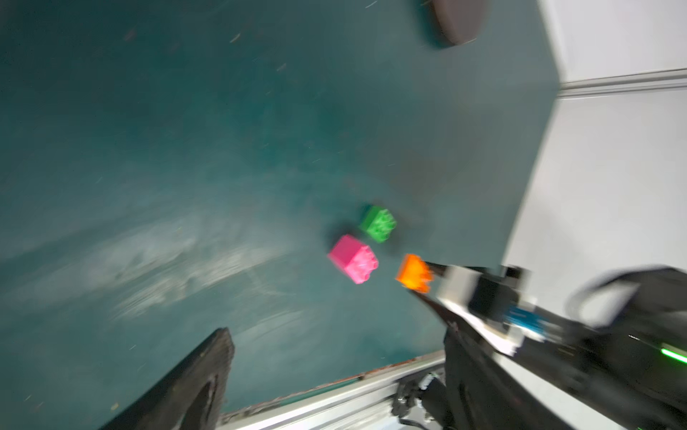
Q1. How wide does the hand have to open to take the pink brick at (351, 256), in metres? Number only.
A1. 0.050

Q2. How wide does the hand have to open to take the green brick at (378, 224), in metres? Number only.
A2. 0.041

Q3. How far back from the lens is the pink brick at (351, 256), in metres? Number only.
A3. 0.263

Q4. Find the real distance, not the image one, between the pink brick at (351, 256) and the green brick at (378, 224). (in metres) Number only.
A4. 0.059

